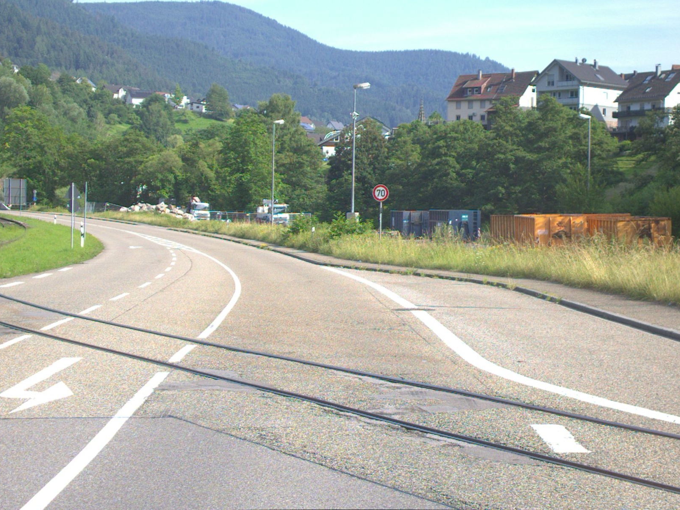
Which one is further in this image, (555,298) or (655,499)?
(555,298)

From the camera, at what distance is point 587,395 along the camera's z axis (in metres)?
12.7

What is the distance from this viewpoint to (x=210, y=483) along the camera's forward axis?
26.8ft

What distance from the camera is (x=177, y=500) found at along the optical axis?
766 cm

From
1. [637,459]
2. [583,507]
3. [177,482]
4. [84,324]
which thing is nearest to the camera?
[583,507]

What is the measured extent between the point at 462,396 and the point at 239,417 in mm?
2304

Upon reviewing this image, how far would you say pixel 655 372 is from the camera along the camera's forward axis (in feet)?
48.1

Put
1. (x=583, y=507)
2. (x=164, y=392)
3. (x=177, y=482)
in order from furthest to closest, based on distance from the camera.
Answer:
1. (x=164, y=392)
2. (x=177, y=482)
3. (x=583, y=507)

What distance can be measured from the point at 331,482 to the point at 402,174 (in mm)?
44175

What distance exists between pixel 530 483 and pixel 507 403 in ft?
12.4

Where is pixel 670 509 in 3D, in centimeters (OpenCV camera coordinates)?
(173, 132, 763)

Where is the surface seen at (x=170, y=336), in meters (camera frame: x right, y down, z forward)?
(-2.21, 1.06, 19.03)

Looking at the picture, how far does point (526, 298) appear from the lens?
29.2m

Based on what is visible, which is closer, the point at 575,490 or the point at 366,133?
the point at 575,490

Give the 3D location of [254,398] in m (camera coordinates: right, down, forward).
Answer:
(-0.71, 1.19, 12.16)

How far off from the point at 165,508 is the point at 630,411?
17.1 ft

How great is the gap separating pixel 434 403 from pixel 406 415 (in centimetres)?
85

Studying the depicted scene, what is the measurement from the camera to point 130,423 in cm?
1073

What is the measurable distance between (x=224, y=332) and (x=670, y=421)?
9639 millimetres

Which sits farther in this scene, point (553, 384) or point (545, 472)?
point (553, 384)

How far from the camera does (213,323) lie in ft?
70.9

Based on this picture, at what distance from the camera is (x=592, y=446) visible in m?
9.84

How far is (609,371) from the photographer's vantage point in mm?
14774
